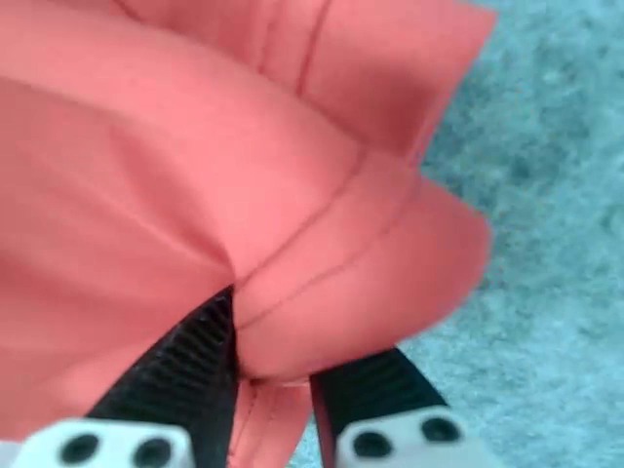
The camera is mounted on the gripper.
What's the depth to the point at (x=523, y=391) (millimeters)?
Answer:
Depth: 135 mm.
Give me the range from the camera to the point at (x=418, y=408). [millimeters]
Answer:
The camera is 87 mm from the point at (x=418, y=408).
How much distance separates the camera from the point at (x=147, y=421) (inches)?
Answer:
Estimated at 3 in.
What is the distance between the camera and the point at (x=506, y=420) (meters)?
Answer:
Around 0.15 m.
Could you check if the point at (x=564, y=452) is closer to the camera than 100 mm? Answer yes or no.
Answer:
No
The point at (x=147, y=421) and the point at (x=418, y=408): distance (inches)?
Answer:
My estimate is 2 in.
